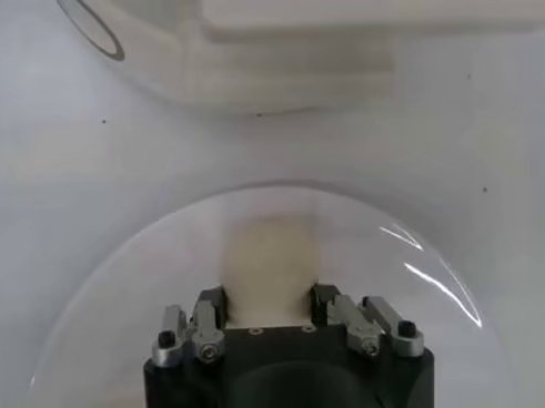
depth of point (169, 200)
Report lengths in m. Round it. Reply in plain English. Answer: The photo places point (169, 200) at a depth of 0.25 m.
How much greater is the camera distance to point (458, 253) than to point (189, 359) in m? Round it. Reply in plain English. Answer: The additional distance from the camera to point (458, 253), beyond point (189, 359), is 0.15 m.
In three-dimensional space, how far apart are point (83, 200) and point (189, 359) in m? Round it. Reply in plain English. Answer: A straight line from point (83, 200) to point (189, 359) would be 0.15 m long.
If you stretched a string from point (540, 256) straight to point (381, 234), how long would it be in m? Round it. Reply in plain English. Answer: The vector from point (540, 256) to point (381, 234) has a length of 0.14 m.
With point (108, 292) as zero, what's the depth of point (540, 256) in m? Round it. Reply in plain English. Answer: The additional distance from the camera to point (540, 256), beyond point (108, 292), is 0.08 m.
